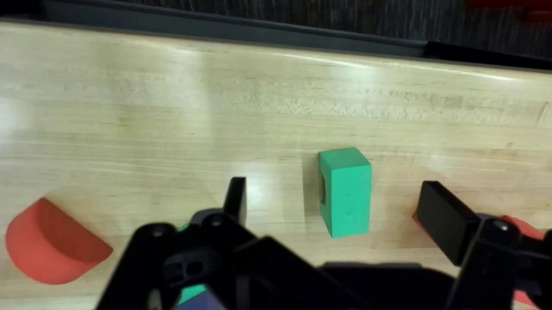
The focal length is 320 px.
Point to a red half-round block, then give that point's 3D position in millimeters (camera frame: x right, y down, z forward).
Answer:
[54, 245], at (-181, 74, 259)

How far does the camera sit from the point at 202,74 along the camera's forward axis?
25.2cm

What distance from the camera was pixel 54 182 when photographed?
0.272m

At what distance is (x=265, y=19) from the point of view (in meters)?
1.181

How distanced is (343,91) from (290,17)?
3.363ft

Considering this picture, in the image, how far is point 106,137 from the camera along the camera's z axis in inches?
10.31

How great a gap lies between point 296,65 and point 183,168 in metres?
0.134

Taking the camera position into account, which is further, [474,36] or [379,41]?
[474,36]

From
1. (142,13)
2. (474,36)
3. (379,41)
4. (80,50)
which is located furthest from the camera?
(474,36)

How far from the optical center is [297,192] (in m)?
0.315

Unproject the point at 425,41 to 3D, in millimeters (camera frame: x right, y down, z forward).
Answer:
(621, -474, 1316)

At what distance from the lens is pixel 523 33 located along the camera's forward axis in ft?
4.513

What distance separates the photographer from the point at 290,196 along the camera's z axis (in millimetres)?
316

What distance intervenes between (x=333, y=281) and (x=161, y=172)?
0.778 feet

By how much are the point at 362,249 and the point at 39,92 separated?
13.52 inches

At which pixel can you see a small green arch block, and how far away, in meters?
(349, 200), 0.282 meters

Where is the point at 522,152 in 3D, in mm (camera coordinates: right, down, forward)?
(264, -3, 339)

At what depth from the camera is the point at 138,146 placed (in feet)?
0.883
